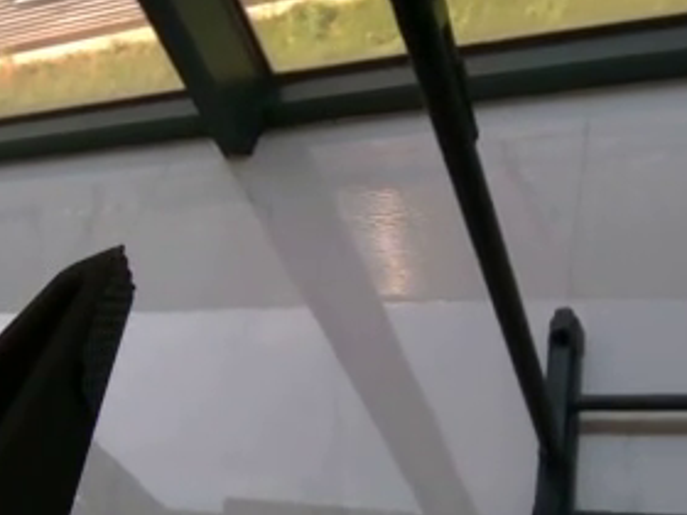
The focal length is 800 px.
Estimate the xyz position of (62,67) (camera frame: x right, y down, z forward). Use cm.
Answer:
(-51.5, -34.8, 150.6)

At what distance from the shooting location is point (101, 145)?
155.4cm

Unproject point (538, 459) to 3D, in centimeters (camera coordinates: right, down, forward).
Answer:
(20.6, 21.4, 83.1)

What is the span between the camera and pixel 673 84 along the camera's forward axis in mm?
1200

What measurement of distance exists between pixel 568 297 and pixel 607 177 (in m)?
0.225

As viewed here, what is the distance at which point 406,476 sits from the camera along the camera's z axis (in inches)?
35.51

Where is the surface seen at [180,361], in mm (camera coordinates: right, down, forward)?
(-230, 149, 1141)

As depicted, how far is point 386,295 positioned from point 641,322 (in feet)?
1.108

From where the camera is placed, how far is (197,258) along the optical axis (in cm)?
128.5

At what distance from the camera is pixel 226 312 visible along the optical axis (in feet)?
3.855

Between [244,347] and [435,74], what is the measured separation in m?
0.689

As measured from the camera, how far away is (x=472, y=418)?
924 millimetres

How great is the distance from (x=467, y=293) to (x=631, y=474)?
1.088 feet

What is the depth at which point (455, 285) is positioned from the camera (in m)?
1.076

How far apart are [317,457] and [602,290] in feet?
1.332

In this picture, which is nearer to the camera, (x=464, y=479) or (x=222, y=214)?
(x=464, y=479)

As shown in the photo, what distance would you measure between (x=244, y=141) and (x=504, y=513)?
2.579 feet

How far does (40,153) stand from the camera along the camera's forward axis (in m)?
1.608

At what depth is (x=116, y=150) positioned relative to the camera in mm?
1582

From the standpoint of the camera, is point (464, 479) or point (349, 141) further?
point (349, 141)

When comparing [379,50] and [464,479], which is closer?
[464,479]
